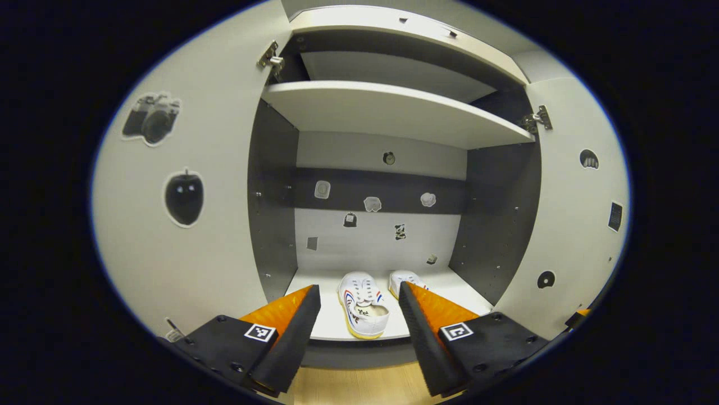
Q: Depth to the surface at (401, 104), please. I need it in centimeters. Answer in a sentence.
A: The surface at (401, 104) lies at roughly 24.6 centimeters from the camera.
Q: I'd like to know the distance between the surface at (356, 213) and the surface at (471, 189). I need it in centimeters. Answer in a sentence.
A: The surface at (356, 213) and the surface at (471, 189) are 35.1 centimeters apart.
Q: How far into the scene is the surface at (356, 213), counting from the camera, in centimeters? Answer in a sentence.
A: The z-distance from the camera to the surface at (356, 213) is 47.8 centimeters.
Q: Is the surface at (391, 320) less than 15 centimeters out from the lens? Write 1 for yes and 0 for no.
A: 0
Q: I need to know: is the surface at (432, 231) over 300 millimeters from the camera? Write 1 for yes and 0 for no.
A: 1
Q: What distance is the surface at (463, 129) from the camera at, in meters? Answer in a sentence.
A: From the viewpoint of this photo, the surface at (463, 129) is 0.308 meters away.
